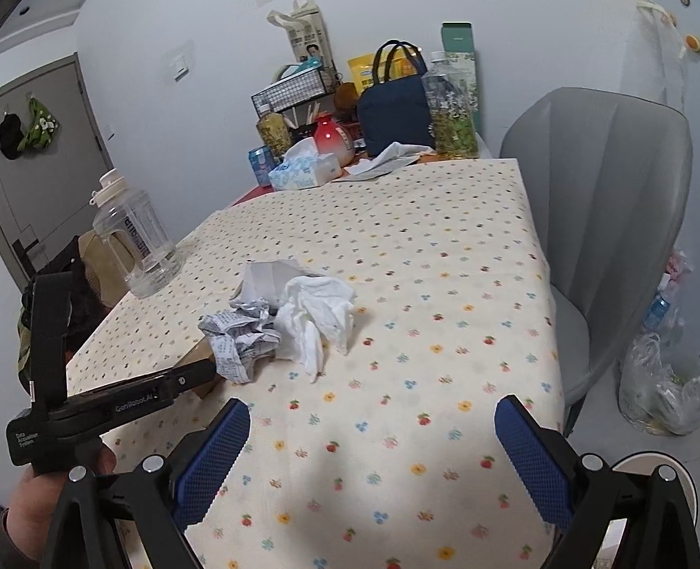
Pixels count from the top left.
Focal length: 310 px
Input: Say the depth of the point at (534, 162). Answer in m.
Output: The point at (534, 162) sits about 0.560 m away.
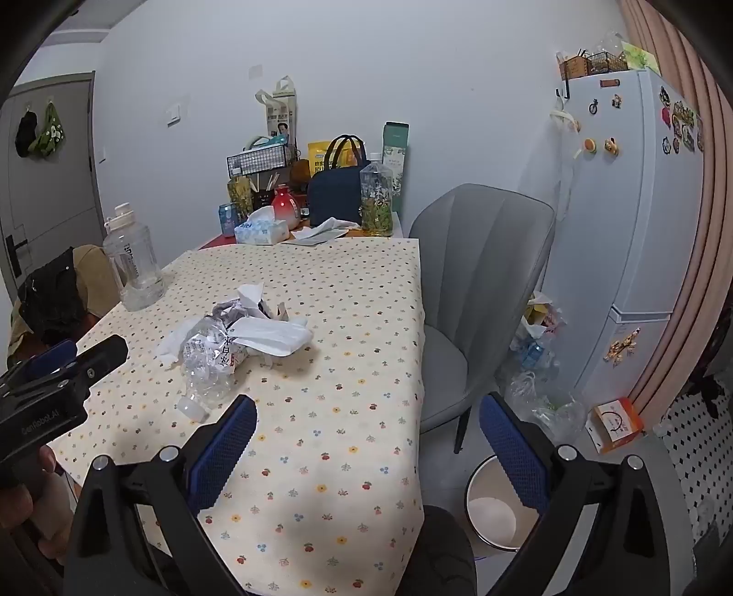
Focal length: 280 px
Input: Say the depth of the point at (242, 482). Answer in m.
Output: The point at (242, 482) sits about 0.198 m away.
